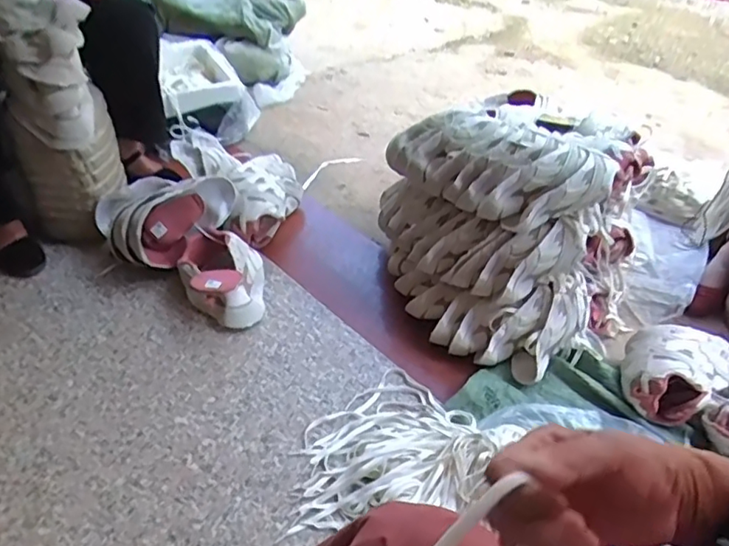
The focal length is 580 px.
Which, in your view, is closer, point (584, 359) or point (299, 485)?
point (299, 485)

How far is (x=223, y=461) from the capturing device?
3.044ft

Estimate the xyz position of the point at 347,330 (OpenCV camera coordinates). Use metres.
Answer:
(-0.032, 0.112, 1.124)

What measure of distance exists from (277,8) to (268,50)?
10.71 inches

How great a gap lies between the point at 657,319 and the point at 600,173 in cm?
44.3

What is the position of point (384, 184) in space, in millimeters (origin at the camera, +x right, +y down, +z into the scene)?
(57, -249, 1643)

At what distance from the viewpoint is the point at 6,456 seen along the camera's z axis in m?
0.94

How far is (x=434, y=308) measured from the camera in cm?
110.7

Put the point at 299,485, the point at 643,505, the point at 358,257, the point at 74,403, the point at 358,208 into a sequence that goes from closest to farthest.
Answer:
1. the point at 643,505
2. the point at 299,485
3. the point at 74,403
4. the point at 358,257
5. the point at 358,208

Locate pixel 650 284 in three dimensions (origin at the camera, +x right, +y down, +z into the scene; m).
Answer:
(0.649, 0.026, 1.321)

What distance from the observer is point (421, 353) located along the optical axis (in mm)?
1126

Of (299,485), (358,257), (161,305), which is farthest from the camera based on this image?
(358,257)

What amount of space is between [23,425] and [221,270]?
1.394ft

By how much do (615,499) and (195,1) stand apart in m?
2.29

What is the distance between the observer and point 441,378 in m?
1.11

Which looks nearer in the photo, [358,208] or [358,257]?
[358,257]

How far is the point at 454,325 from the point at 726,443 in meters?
0.46

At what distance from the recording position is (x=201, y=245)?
1.22 m

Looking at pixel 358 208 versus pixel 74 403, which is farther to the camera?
pixel 358 208

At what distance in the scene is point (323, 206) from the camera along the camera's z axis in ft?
4.83

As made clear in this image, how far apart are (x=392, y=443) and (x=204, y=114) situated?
45.27 inches

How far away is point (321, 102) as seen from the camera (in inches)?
86.37

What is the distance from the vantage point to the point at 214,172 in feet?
4.40
